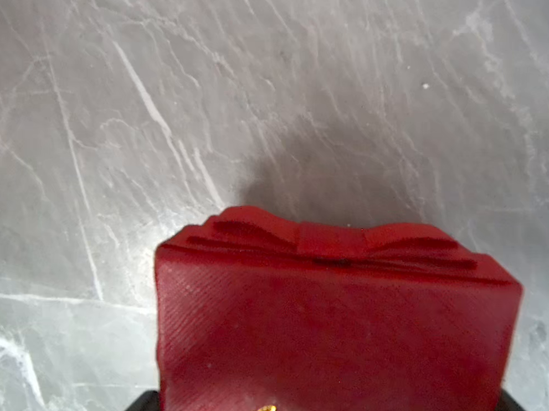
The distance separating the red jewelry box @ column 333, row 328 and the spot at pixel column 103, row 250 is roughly 3.9 in.
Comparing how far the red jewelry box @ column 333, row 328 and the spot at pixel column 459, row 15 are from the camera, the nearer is the red jewelry box @ column 333, row 328.
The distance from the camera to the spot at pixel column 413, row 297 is 3.1 in.
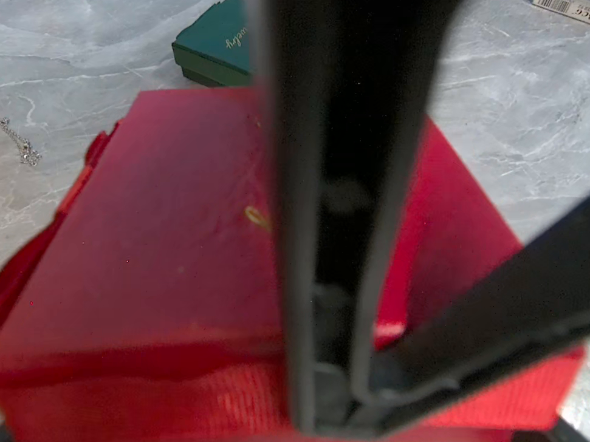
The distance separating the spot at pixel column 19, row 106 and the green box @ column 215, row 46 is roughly 6.8 in.
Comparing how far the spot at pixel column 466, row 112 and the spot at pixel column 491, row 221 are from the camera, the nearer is the spot at pixel column 491, row 221.
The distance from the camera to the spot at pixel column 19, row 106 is 12.9 in.
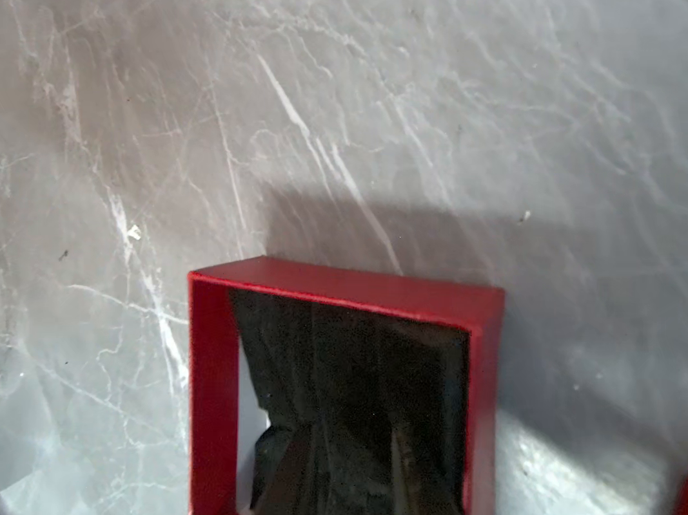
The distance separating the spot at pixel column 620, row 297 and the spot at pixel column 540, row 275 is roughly 0.7 in.
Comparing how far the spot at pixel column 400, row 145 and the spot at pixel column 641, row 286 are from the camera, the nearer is the spot at pixel column 641, row 286.
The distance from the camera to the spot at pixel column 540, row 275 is 4.3 in.
